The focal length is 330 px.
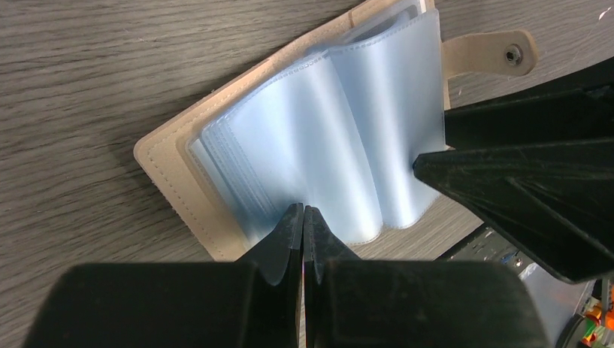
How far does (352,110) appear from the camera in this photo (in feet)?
0.441

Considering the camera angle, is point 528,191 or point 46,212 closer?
point 46,212

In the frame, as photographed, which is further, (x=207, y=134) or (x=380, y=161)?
(x=380, y=161)

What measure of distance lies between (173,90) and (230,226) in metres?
0.056

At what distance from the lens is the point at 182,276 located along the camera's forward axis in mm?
33

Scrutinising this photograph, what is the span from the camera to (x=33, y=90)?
9.0cm

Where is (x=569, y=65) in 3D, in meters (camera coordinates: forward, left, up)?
(0.293, -0.239, 0.100)

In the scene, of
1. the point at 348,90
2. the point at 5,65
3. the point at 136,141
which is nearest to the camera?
the point at 5,65

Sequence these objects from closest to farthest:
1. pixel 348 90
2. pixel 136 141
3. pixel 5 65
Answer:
pixel 5 65
pixel 136 141
pixel 348 90

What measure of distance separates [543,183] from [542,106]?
0.037m

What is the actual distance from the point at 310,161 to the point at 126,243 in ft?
0.247

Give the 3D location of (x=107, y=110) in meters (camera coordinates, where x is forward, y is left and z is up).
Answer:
(0.102, 0.063, 0.020)

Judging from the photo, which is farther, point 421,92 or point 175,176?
point 421,92

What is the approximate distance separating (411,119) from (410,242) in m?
0.114

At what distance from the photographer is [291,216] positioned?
0.409 feet

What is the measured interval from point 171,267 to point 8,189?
9.4 centimetres

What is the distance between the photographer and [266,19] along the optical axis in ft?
0.400

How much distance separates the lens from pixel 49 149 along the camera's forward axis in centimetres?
9.6

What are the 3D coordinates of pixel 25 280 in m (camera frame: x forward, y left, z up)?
(0.102, 0.090, -0.034)

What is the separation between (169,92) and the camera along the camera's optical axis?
4.34 inches

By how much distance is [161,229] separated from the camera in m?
0.123

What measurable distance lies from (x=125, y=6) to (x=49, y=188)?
0.060m

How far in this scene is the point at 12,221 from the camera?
9.6cm
